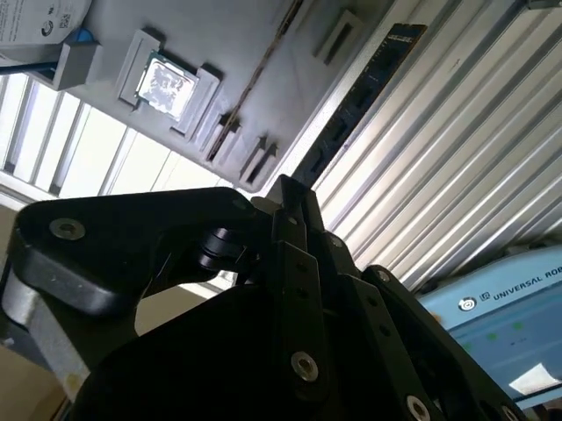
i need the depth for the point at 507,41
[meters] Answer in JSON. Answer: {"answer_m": 0.26}
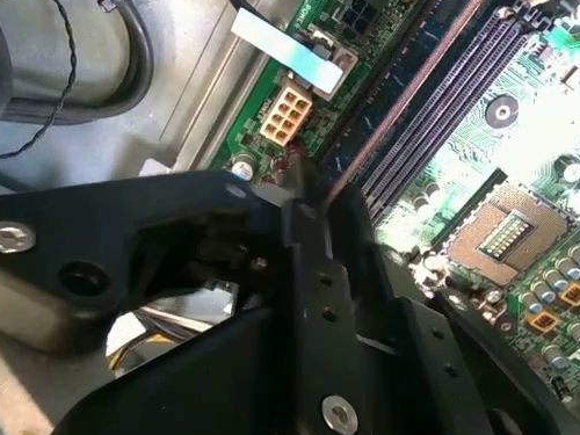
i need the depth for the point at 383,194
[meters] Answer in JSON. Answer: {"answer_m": 0.17}
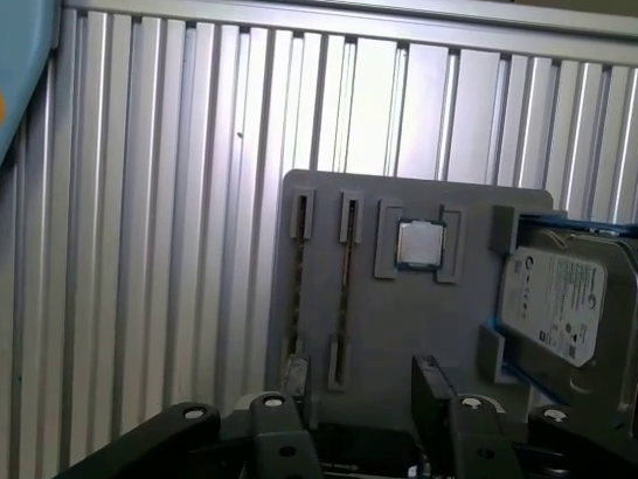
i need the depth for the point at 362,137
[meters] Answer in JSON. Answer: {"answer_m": 0.35}
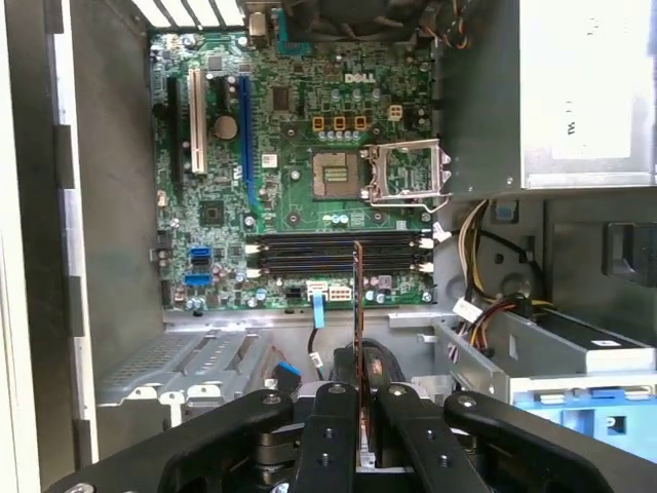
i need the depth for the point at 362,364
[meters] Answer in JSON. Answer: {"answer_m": 0.16}
